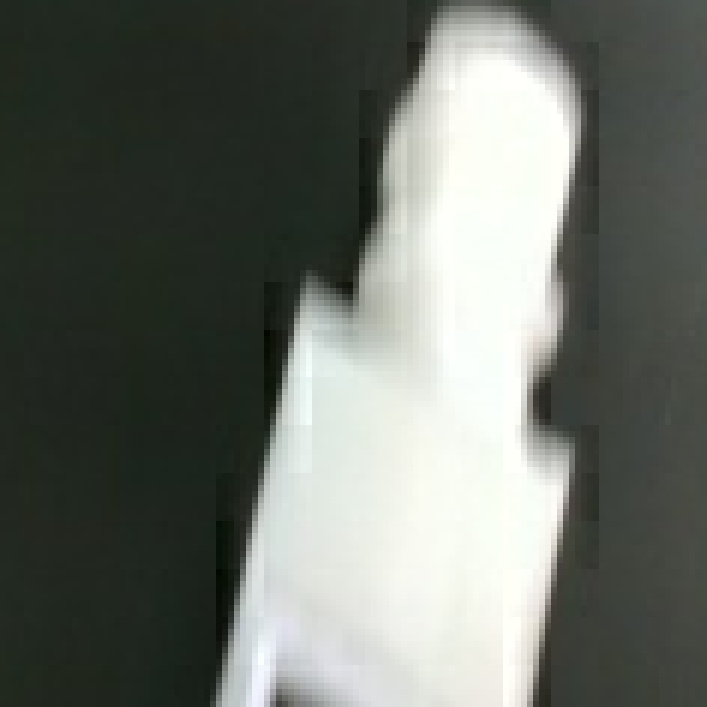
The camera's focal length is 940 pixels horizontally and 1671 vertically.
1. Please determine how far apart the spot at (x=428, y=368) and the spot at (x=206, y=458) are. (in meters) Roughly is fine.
The distance is about 0.04 meters.
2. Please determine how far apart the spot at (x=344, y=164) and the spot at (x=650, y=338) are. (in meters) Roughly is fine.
The distance is about 0.04 meters.
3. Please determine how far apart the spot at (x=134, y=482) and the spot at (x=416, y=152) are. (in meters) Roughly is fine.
The distance is about 0.05 meters.
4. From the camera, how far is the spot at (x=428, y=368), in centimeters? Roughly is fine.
It's roughly 10 centimeters from the lens.
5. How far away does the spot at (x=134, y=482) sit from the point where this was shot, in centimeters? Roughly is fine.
13 centimeters, roughly.
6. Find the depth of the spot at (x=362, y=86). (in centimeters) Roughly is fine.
About 14 centimeters.
